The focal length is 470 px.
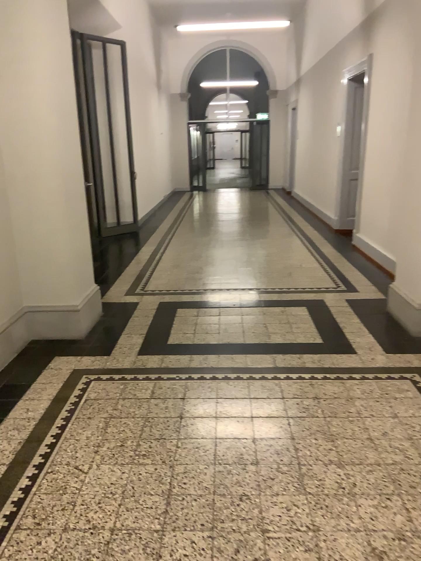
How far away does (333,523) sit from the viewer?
188 centimetres

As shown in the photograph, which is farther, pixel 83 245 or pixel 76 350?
pixel 83 245

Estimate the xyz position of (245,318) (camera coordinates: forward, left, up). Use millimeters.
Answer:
(4105, -315, -380)

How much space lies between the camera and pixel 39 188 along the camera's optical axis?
344 cm

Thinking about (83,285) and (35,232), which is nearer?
(35,232)

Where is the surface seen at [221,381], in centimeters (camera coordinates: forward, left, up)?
(305, -8, -70)

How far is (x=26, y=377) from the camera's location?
3148 millimetres

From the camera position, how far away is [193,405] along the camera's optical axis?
2.77 metres

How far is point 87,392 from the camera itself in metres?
2.93

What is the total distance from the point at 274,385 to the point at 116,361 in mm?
1142

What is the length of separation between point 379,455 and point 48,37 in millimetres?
3307

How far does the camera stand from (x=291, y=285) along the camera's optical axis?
492 centimetres

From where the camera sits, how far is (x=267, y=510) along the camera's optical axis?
195 cm

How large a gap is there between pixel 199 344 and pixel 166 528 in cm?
180

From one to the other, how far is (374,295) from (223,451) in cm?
284

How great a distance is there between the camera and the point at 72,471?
2.21m

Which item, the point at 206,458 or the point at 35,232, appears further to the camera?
the point at 35,232

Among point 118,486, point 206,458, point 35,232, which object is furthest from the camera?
point 35,232

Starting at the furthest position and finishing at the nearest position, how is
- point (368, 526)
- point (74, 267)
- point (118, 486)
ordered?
point (74, 267) → point (118, 486) → point (368, 526)

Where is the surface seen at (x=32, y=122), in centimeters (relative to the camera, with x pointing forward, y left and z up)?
(333, 126, 108)

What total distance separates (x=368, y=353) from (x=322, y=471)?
1.39 meters

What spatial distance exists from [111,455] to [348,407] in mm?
1342

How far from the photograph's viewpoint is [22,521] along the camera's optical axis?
1.92 meters
